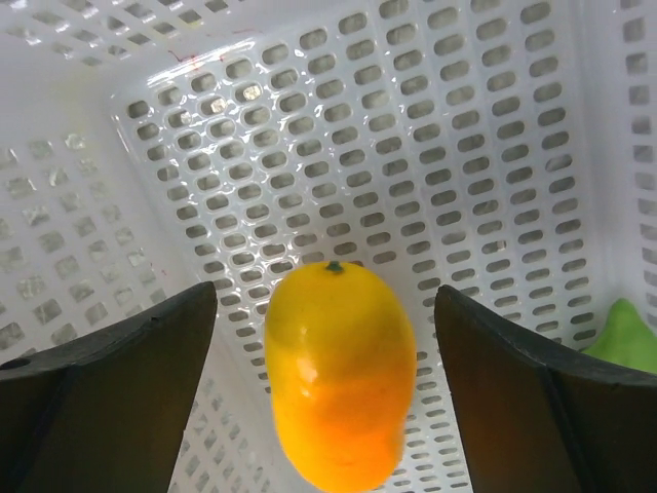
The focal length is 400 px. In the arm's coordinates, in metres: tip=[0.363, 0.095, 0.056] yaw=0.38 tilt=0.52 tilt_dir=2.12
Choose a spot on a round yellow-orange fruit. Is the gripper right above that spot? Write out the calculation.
Round yellow-orange fruit: at (339, 331)
Going straight down, the gripper lands at: (322, 294)
Error right in the image ≈ 0.008 m
Error up in the image ≈ -0.010 m
Image right, in the arm's axes = (cos(yaw), sin(yaw)) = (cos(0.38), sin(0.38)) = (0.929, 0.371)
Image up, in the arm's axes = (-sin(yaw), cos(yaw)) = (-0.371, 0.929)
Move = error right · image right + error up · image up = 0.008 · (0.929, 0.371) + (-0.010) · (-0.371, 0.929) = (0.011, -0.006) m
Target = tip + move = (0.363, 0.095) + (0.011, -0.006) = (0.374, 0.089) m
Distance to move = √(0.011² + (-0.006)²) = 0.013 m
Lined up (within 0.02 m)? 0.013 < 0.02, so yes
